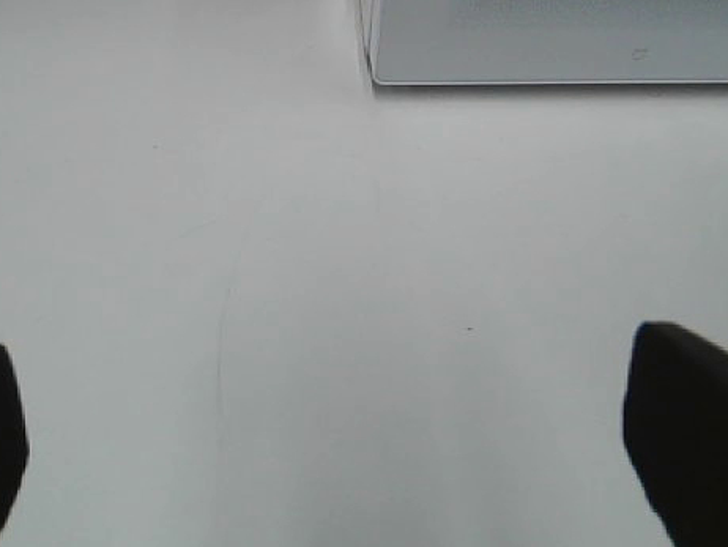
Operator: Tell me the distance from the camera to the spot at pixel <191, 144>.
Robot: 51.8 cm
Operator: Which is the more distant of the spot at pixel <661, 385> and the spot at pixel <517, 331>?
Robot: the spot at pixel <517, 331>
Operator: Estimate how far the spot at pixel <191, 144> lies from the spot at pixel <517, 331> in the physical scene.
Robot: 24.7 cm
Operator: Distance from camera: which is greater, the spot at pixel <215, 16> or the spot at pixel <59, 500>?
Robot: the spot at pixel <215, 16>
Operator: How far away from the viewer does the spot at pixel <676, 511> sit?
Robot: 11.4 cm
Operator: The spot at pixel <598, 366> — depth?
Robot: 43.0 cm
Operator: The spot at pixel <59, 500> is how far from the spot at pixel <661, 385>?
Robot: 32.5 cm
